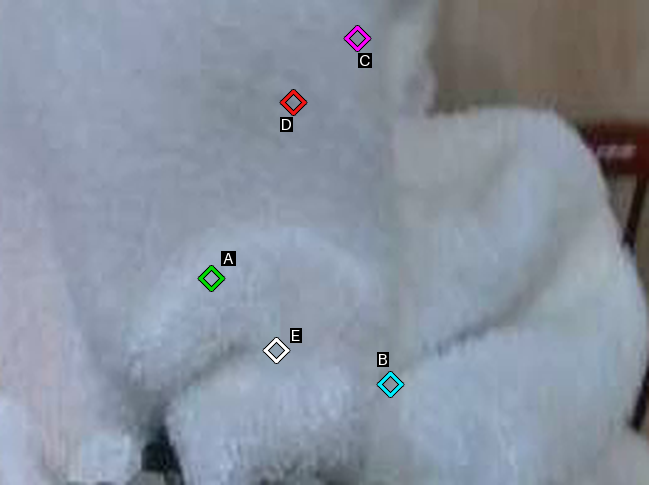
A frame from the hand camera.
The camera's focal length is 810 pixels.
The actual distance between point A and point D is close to four centimetres.
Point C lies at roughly nineteen centimetres from the camera.
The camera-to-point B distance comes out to twenty centimetres.
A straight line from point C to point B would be six centimetres long.
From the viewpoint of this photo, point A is eighteen centimetres away.
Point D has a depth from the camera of nineteen centimetres.
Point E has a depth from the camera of nineteen centimetres.
